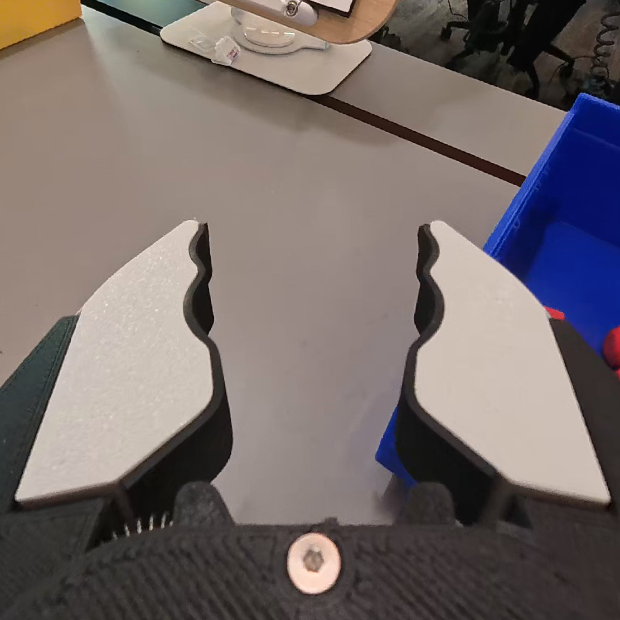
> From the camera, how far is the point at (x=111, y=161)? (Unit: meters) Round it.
0.37 m or so.
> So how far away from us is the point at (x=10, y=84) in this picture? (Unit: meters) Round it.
It's 0.41 m away.
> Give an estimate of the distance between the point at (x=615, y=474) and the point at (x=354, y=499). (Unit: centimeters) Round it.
I get 20 cm.
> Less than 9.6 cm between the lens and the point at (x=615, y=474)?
Yes
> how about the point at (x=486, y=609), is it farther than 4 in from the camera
No
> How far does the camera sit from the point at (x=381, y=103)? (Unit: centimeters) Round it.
Roughly 46 cm.
